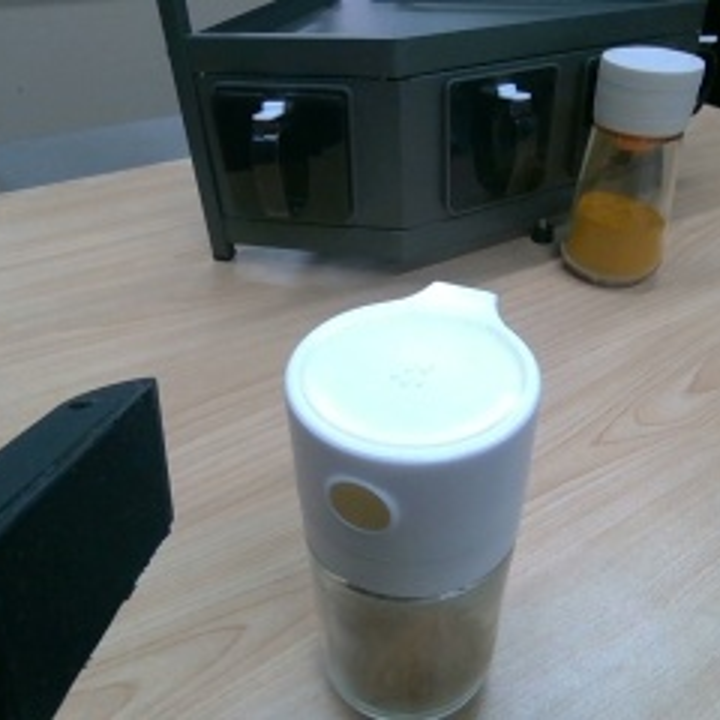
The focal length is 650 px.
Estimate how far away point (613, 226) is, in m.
0.455
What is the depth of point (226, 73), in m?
0.412
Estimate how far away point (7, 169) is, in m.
1.509
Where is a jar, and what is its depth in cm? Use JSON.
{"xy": [646, 76], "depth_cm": 40.3}
